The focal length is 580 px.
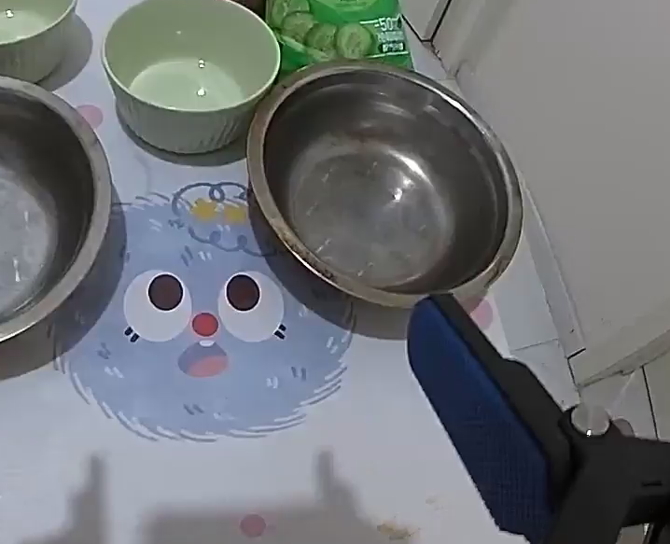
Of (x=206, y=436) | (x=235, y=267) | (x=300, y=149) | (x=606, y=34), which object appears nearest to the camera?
(x=206, y=436)

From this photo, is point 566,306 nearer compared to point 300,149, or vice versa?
point 300,149

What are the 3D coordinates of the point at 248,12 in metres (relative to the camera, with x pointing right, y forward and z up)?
(-0.053, 0.351, 0.171)

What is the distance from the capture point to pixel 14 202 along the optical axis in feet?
0.996

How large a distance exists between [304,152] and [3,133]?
0.637ft

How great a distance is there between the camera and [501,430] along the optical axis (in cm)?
9.0

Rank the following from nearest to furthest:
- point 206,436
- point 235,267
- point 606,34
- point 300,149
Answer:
point 206,436, point 235,267, point 300,149, point 606,34

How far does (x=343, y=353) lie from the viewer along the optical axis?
1.079ft

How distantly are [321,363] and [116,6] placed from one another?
1.049 ft

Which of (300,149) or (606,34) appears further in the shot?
(606,34)

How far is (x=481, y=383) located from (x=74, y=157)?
0.892 feet

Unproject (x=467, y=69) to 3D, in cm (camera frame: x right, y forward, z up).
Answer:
(37.7, 145.7, 51.4)

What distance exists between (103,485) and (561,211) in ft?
3.859

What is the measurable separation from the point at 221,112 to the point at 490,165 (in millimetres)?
179

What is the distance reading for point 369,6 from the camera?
14.62 inches

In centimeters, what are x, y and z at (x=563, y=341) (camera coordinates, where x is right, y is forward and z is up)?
(53.1, 124.7, -18.1)

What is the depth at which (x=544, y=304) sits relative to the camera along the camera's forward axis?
1266 mm

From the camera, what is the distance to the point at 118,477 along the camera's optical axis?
262 millimetres

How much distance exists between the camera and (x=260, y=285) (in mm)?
332

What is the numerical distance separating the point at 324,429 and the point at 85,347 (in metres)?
0.135

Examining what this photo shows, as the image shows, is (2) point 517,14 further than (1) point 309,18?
Yes

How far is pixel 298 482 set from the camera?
29.0cm

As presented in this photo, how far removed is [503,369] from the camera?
0.312 feet
